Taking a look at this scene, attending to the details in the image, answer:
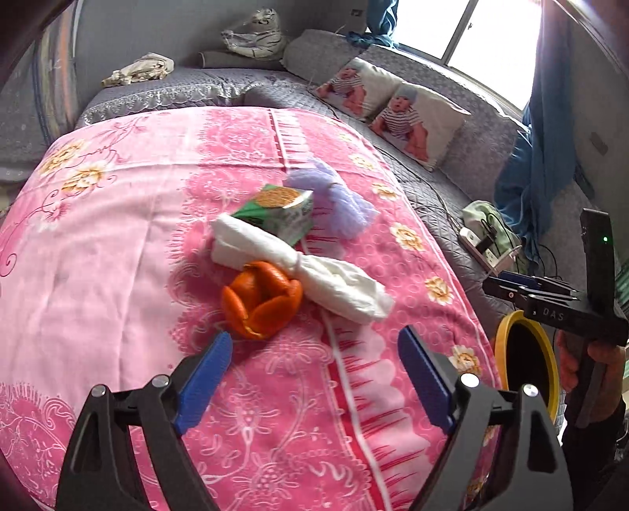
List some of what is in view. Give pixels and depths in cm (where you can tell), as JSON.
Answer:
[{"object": "pink floral quilt", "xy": [118, 236], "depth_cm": 18.7}, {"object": "lilac tuft", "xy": [334, 196], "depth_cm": 24.7}, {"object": "yellow-rimmed bin", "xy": [510, 334]}, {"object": "twisted white tissue", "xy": [302, 271], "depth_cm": 19.4}, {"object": "green carton", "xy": [281, 214], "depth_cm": 21.4}, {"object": "orange peel", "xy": [261, 301], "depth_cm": 17.2}]

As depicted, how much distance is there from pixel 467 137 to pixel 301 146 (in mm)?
967

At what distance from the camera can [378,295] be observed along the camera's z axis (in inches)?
7.99

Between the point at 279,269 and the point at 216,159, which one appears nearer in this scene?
the point at 279,269

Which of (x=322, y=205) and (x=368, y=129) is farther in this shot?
(x=368, y=129)

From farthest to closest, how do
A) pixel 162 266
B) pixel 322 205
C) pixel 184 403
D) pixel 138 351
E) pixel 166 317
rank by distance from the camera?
pixel 322 205 → pixel 162 266 → pixel 166 317 → pixel 138 351 → pixel 184 403

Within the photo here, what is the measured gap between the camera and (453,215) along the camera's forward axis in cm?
67.8

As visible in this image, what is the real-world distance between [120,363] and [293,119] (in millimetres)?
479

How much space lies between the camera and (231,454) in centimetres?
11.8

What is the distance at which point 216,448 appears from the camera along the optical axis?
11.8cm

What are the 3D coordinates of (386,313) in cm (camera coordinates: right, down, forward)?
(6.0, 3.8, 19.4)

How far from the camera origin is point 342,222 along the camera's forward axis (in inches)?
9.49

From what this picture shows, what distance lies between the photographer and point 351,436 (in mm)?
149

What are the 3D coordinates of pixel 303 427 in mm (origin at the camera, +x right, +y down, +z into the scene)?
(-8, 114, 146)

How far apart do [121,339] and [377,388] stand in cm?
21.0

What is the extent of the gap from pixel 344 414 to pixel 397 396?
48 millimetres

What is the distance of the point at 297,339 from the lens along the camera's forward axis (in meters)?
0.18

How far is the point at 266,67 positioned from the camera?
56.67 inches
